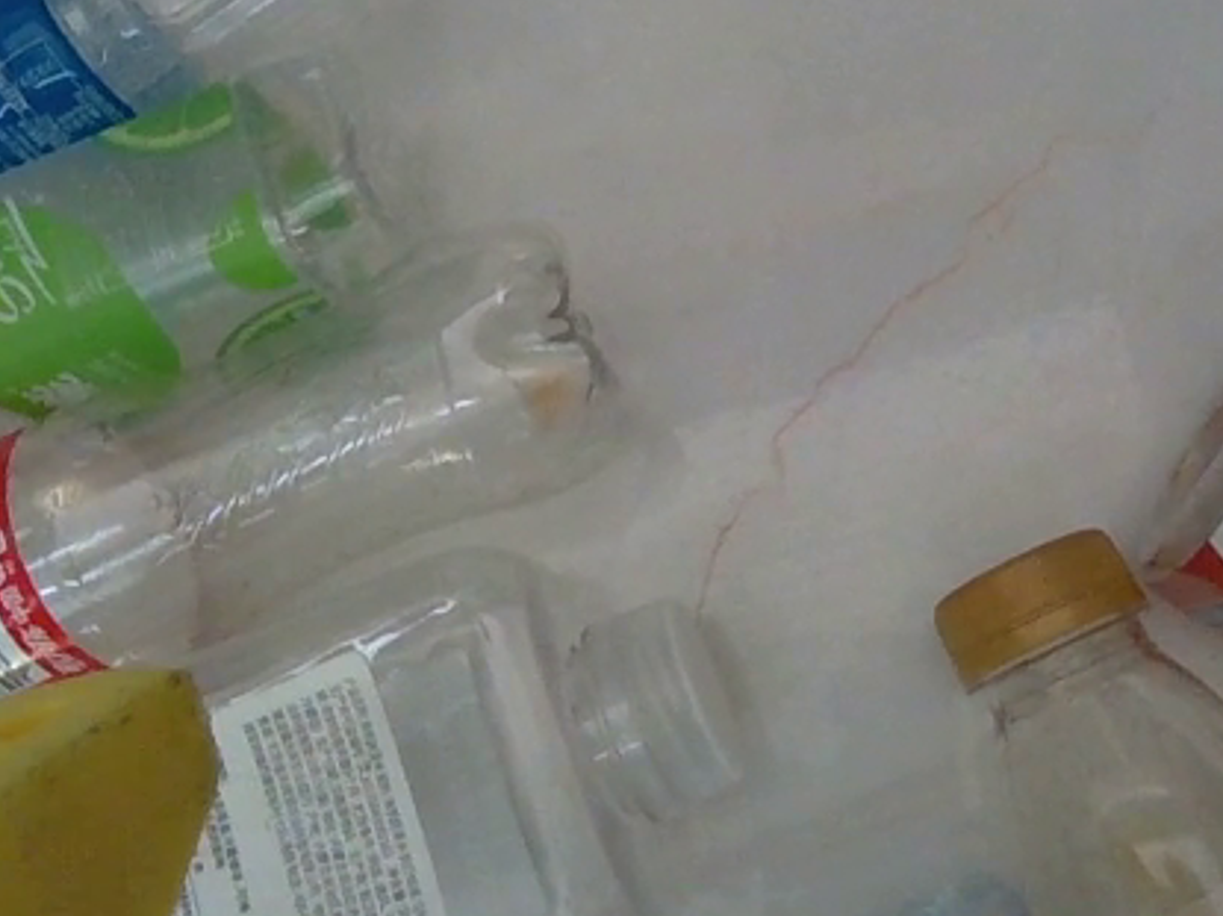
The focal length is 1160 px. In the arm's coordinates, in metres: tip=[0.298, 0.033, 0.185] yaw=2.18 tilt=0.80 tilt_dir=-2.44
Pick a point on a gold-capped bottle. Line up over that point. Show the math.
Gold-capped bottle: pixel (1139, 776)
Going straight down, the gripper lands at: (848, 721)
Gap right in the image ≈ 0.055 m
Gap up in the image ≈ -0.009 m
Image right, in the arm's axes = (cos(yaw), sin(yaw)) = (cos(2.18), sin(2.18)) = (-0.572, 0.820)
Image up, in the arm's axes = (-sin(yaw), cos(yaw)) = (-0.820, -0.572)
Move = gap right × image right + gap up × image up = 0.055 × (-0.572, 0.820) + (-0.009) × (-0.820, -0.572) = (-0.024, 0.050) m
Goal = tip + move = (0.298, 0.033) + (-0.024, 0.050) = (0.274, 0.083) m
Distance to move = √((-0.024)² + 0.050²) = 0.055 m
Lined up before the move (within 0.02 m)? 0.055 ≥ 0.02, so no
